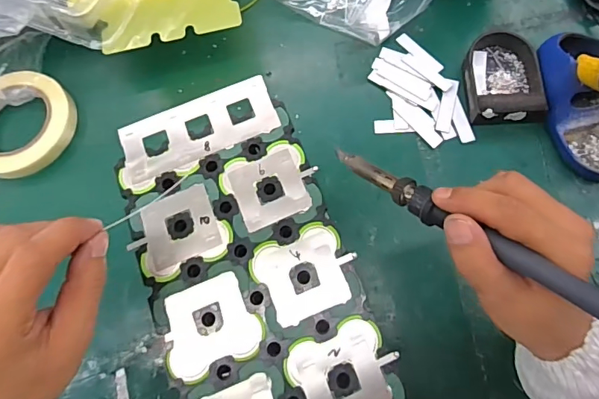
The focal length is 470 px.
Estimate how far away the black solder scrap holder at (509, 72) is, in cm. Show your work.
Edges: (503, 31), (503, 122)
True size ≈ 10.0 cm
Size in the image = 122 - 31 = 91 px
Depth = focal length × true size / size in the image = 470 × 10.0 / 91 = 51.6 cm
